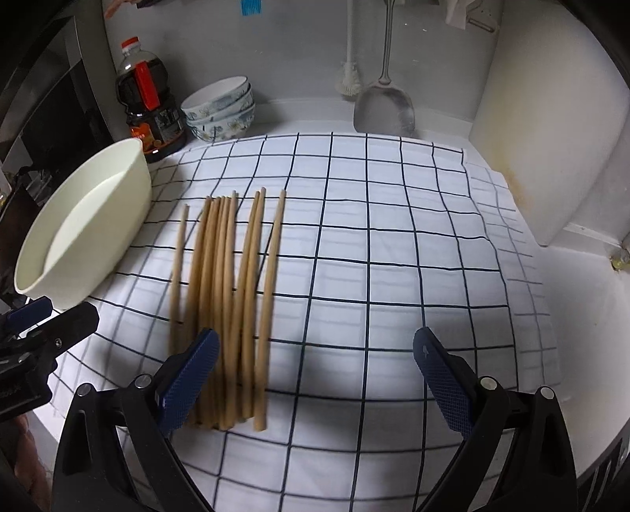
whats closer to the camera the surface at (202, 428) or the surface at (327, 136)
The surface at (202, 428).

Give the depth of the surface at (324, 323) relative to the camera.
7 inches.

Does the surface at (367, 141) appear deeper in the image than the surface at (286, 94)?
No.

